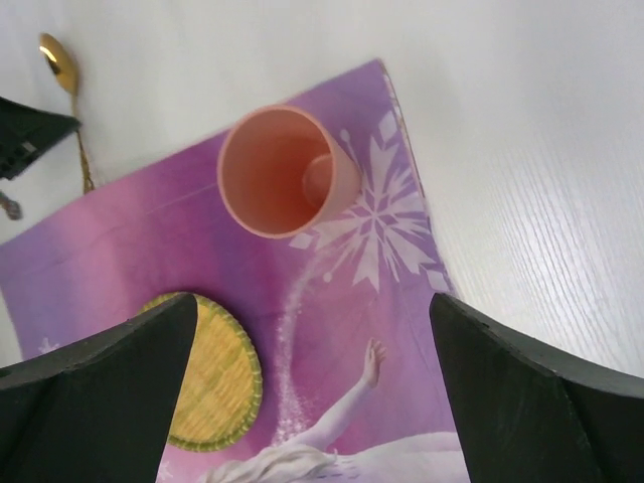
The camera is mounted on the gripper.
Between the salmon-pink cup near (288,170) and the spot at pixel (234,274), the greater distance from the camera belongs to the spot at pixel (234,274).
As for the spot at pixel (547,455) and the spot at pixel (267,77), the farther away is the spot at pixel (267,77).
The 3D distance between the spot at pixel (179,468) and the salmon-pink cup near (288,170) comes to 37.6 cm.
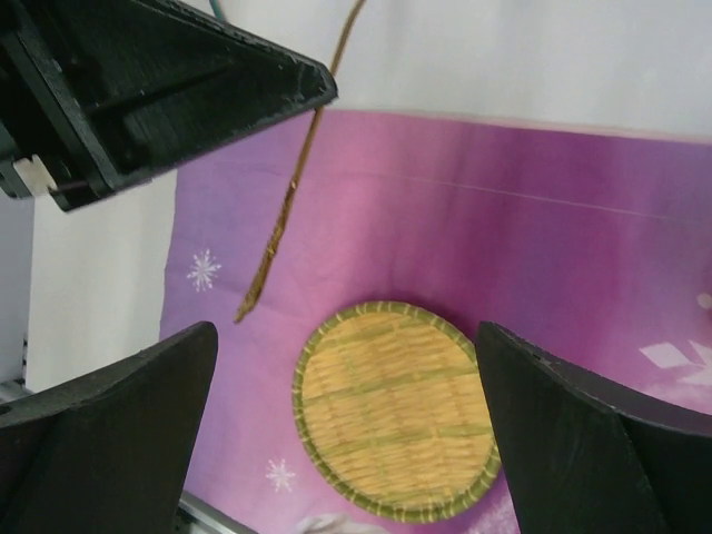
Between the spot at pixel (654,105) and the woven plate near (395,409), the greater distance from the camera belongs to the woven plate near (395,409).
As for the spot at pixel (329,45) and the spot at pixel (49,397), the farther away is the spot at pixel (329,45).
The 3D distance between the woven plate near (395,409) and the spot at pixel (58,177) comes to 30.0 cm.
